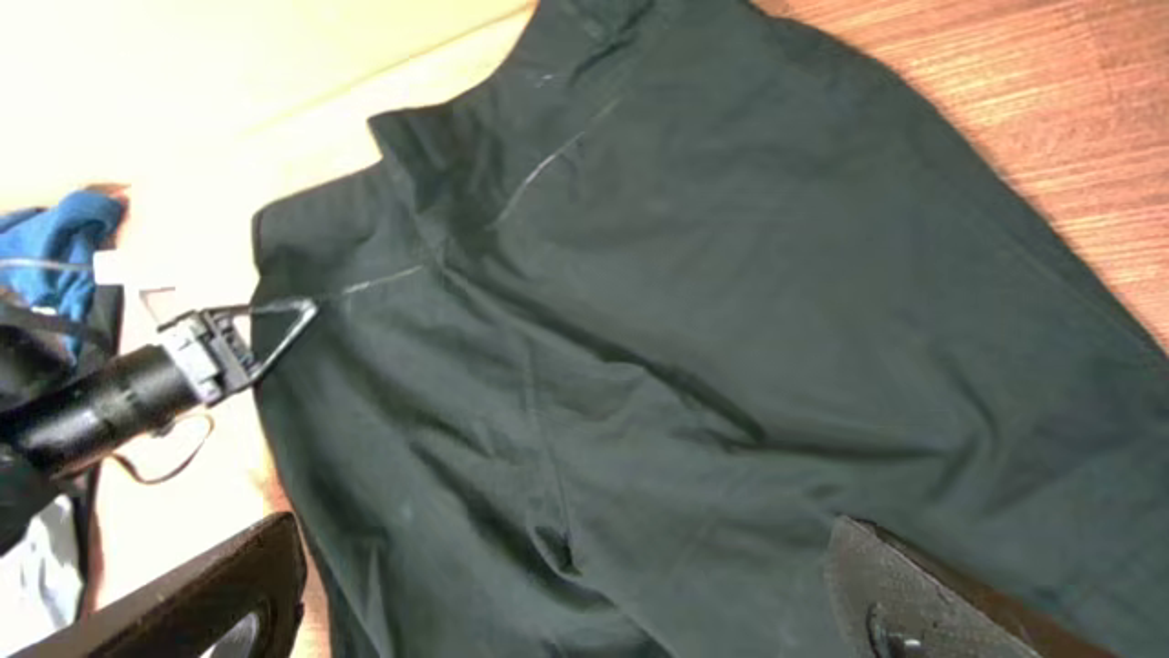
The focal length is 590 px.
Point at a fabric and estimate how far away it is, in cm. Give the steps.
Location: (713, 320)
Opposite edges: (309, 329), (1142, 329)
Size in the image = 1142 - 309 = 833 px
True size ≈ 53.0 cm
Depth = focal length × true size / size in the image = 590 × 53.0 / 833 = 37.5 cm
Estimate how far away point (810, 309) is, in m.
0.34
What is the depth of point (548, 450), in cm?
38.8
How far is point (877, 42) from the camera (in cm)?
34.5
